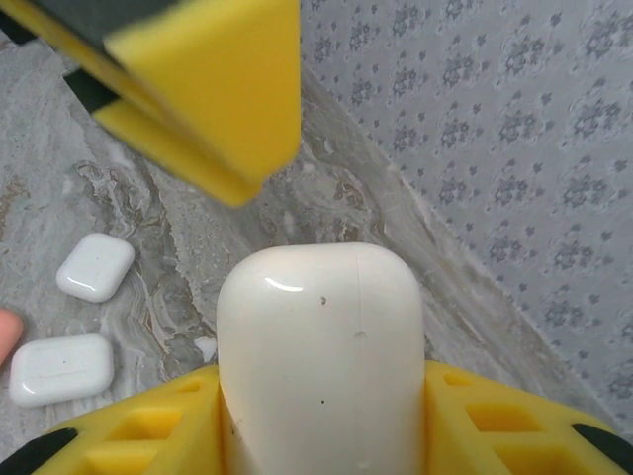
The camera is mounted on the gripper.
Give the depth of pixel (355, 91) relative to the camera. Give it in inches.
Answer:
26.4 inches
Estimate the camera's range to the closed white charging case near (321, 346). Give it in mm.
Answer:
74 millimetres
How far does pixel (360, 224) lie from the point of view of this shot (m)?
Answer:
0.511 metres
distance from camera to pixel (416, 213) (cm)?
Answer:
58.2 centimetres
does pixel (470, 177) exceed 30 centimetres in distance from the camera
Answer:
yep
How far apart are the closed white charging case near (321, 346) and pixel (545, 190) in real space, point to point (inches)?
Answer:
20.7 inches
